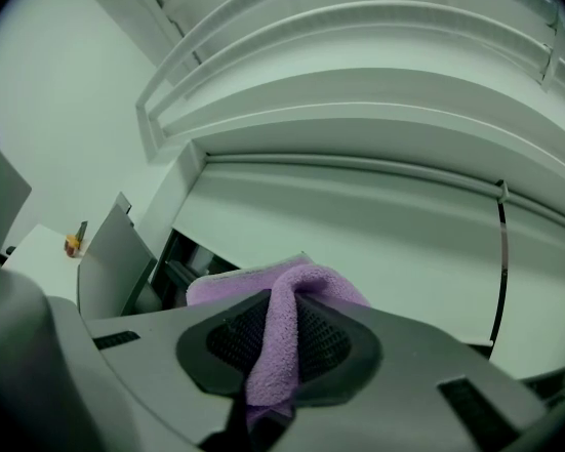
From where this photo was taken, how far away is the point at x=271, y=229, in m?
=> About 0.684 metres
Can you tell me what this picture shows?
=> A gripper holds a folded purple cloth in a pale, greenish-tinted room, with large white panels and a rail behind it.
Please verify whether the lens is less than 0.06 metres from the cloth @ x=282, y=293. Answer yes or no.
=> No
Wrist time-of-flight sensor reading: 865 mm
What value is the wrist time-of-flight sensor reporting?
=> The wrist time-of-flight sensor is reporting 865 mm.
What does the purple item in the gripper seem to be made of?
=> It seems to be made of a soft, fluffy fabric like terry cloth or microfiber.
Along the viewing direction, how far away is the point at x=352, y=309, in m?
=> About 0.081 metres
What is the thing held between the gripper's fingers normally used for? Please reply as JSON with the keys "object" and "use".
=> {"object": "purple cloth", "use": "wiping or drying surfaces"}
